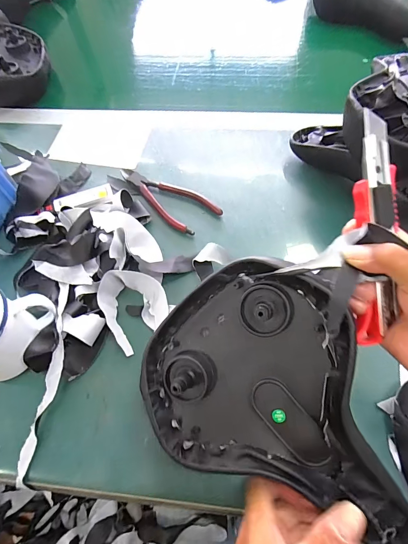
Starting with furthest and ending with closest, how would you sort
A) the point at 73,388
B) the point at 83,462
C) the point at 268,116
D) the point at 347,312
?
1. the point at 268,116
2. the point at 73,388
3. the point at 83,462
4. the point at 347,312

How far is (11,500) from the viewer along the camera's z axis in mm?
578

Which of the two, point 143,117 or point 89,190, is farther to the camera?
point 143,117

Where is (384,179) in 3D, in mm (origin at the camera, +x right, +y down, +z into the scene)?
(132, -67, 227)

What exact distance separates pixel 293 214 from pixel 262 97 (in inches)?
11.21

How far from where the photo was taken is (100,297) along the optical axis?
358 millimetres

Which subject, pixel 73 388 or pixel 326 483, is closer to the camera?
pixel 326 483

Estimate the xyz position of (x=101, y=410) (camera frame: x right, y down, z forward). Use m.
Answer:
(-0.103, 0.140, 0.312)

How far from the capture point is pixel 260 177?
452 millimetres

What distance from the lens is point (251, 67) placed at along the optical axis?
603 mm

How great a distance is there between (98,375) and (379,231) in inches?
11.59

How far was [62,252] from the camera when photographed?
1.204ft

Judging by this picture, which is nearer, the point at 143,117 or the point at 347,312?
the point at 347,312

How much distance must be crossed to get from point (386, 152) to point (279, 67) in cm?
48.2

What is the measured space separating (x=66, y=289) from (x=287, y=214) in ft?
0.961

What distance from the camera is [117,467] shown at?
0.952 feet

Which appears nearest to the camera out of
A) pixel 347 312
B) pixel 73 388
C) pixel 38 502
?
pixel 347 312

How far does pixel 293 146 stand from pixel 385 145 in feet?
0.752

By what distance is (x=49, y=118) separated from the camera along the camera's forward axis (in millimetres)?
551

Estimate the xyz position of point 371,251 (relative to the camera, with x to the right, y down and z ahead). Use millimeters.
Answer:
(114, -14, 211)

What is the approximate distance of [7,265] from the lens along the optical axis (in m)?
0.411

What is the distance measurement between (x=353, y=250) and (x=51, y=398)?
1.026 ft

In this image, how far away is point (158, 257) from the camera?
39.5 centimetres
